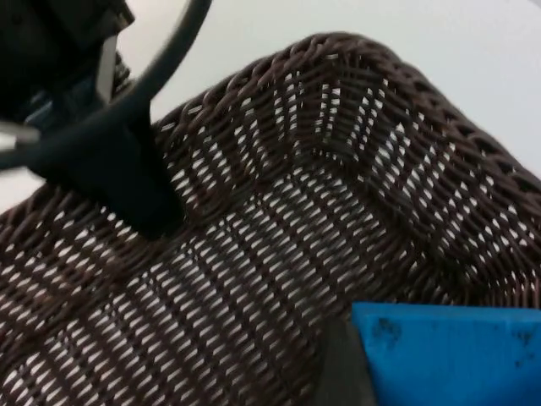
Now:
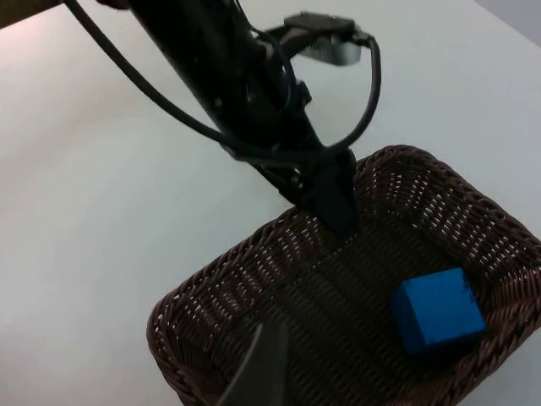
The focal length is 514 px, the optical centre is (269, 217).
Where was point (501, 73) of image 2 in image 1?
out of view
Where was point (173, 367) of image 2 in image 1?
out of view
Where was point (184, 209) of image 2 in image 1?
hidden
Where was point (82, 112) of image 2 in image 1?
hidden
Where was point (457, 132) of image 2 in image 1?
hidden
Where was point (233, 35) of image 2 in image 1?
moved
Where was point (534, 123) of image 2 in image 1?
out of view
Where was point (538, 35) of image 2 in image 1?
out of view
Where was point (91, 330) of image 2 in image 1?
out of view
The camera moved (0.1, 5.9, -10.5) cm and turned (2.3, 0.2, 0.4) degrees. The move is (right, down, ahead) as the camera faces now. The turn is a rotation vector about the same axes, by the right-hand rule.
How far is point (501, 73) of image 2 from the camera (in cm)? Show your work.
Match in image 1: out of view, so can't triangulate
Estimated depth ≈ 61.5 cm
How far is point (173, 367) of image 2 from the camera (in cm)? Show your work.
Match in image 1: out of view, so can't triangulate
Estimated depth ≈ 37.0 cm
